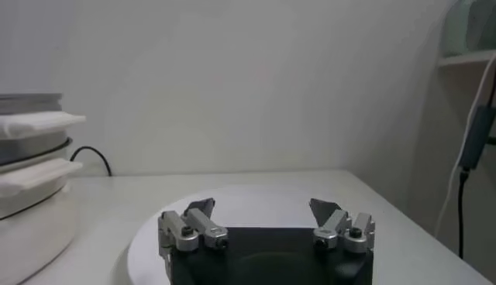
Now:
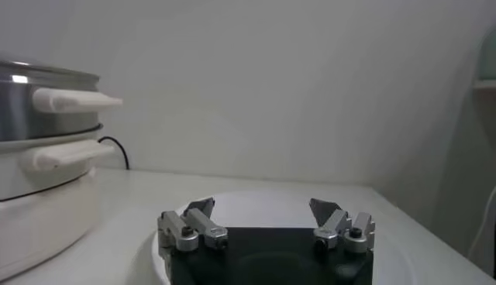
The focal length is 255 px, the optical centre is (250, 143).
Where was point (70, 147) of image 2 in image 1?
[35, 170]
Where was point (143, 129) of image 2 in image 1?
[120, 135]
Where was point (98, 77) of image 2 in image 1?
[59, 95]
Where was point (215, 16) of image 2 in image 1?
[178, 15]
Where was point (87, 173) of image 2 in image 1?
[60, 190]
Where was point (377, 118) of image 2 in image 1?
[349, 103]
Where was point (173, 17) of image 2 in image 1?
[136, 19]
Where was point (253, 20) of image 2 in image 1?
[217, 16]
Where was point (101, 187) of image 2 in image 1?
[82, 197]
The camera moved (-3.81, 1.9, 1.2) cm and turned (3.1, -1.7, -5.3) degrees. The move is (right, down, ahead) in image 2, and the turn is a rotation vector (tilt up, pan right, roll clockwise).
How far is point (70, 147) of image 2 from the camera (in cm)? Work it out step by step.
In image 1: (35, 170)
Lens distortion: small
Without the rotation = (35, 170) rotated by (-3.1, 1.7, 5.3) degrees = (44, 164)
Disparity in x = 44 - 70 = -26 px
Pixels from centre = 44 - 250 = -206 px
Depth = (focal length * move right - pixels from centre * move ahead) / disparity = (255 * (-3.81) - (-206) * 1.2) / (-26) = (-971.55 - (-247.2)) / (-26) = -724.35 / (-26) = 27.9 cm
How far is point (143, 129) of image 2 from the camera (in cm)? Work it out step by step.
In image 1: (120, 135)
Lens distortion: small
Without the rotation = (120, 135) rotated by (-3.1, 1.7, 5.3) degrees = (130, 137)
Disparity in x = 130 - 143 = -13 px
Pixels from centre = 130 - 250 = -120 px
Depth = (focal length * move right - pixels from centre * move ahead) / disparity = (255 * (-3.81) - (-120) * 1.2) / (-13) = (-971.55 - (-144)) / (-13) = -827.55 / (-13) = 63.7 cm
